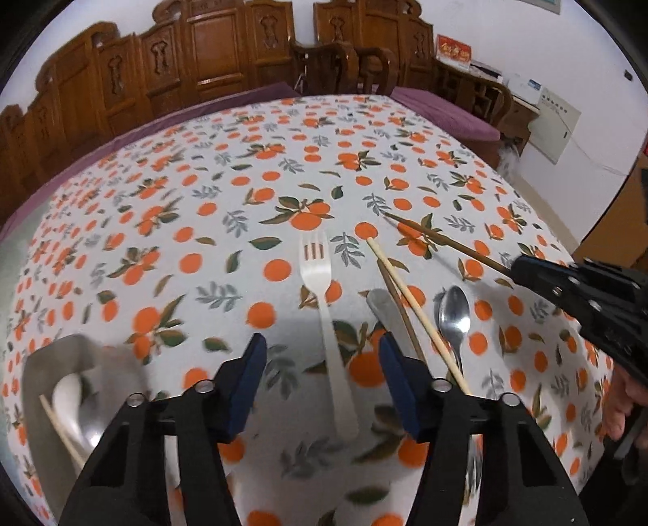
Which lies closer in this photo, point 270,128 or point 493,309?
point 493,309

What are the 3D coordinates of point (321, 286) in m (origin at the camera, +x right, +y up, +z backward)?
(-0.001, -0.008, -0.187)

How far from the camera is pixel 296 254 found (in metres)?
0.203

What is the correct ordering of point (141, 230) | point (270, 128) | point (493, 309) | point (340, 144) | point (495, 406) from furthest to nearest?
point (270, 128)
point (340, 144)
point (141, 230)
point (493, 309)
point (495, 406)

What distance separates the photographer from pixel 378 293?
0.183 m

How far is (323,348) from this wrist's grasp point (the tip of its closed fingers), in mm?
34

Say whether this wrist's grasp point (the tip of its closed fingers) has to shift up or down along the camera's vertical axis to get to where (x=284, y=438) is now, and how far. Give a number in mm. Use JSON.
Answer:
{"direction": "down", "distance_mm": 64}

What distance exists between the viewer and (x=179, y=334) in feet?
0.521

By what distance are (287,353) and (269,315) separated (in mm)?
31

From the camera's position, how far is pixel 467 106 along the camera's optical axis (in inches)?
34.47

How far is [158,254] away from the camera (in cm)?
19.8

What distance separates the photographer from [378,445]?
12.5 cm

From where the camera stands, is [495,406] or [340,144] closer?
[495,406]

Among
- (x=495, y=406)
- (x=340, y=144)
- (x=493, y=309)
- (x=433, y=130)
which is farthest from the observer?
(x=433, y=130)

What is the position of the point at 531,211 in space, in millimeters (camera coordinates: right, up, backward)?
(321, 98, -274)

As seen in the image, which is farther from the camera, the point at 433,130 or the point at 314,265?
the point at 433,130

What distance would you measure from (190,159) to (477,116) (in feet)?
4.127

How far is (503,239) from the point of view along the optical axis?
0.760 feet

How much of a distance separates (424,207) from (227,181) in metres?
0.223

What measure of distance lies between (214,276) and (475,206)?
0.297 m

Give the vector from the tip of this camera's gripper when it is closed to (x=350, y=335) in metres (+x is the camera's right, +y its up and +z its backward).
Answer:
(0.019, -0.007, -0.036)

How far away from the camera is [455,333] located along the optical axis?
0.163m

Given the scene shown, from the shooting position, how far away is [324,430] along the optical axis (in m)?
0.131

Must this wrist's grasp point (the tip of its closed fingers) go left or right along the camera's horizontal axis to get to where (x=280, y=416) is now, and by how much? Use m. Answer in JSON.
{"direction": "left", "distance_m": 0.026}

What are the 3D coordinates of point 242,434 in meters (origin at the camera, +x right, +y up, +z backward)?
(-0.050, -0.099, -0.125)

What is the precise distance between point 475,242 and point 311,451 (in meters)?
0.239

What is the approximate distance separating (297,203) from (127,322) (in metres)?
0.193
